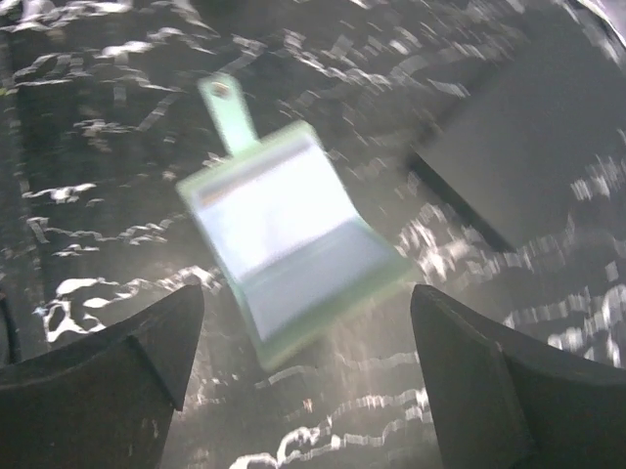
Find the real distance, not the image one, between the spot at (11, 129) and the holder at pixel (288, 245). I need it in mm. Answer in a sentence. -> The distance from the spot at (11, 129) to the holder at pixel (288, 245) is 209 mm.
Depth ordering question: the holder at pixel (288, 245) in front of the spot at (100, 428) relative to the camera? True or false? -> false
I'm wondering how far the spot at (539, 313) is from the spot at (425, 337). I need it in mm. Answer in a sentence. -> The estimated distance from the spot at (539, 313) to the spot at (425, 337) is 230 mm.
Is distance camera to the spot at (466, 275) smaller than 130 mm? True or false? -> false
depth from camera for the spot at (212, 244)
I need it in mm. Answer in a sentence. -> The spot at (212, 244) lies at roughly 292 mm from the camera.
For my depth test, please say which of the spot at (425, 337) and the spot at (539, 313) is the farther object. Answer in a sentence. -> Looking at the spot at (425, 337) and the spot at (539, 313), the one further back is the spot at (539, 313).
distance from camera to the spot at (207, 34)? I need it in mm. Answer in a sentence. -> In this image, the depth of the spot at (207, 34) is roughly 310 mm.
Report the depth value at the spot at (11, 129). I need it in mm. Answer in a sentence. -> The camera's distance to the spot at (11, 129) comes out to 291 mm.
